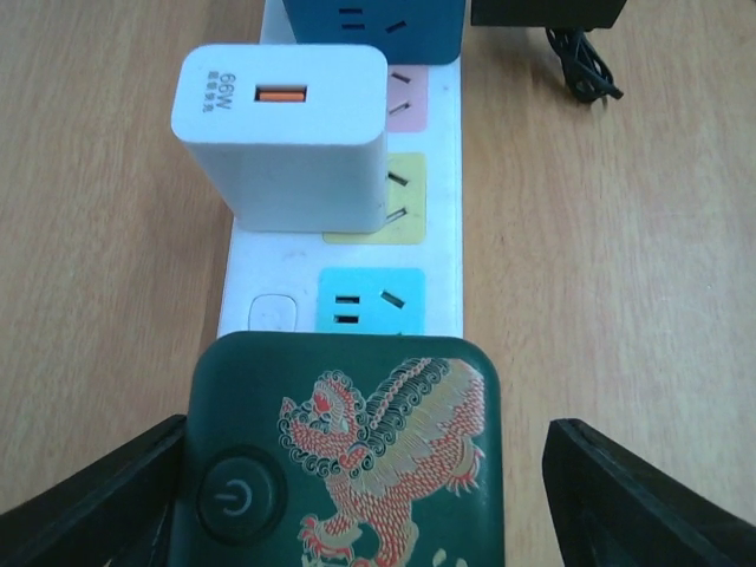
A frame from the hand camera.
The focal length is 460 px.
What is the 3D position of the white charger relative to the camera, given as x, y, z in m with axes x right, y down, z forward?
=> (-0.021, -0.034, 0.105)
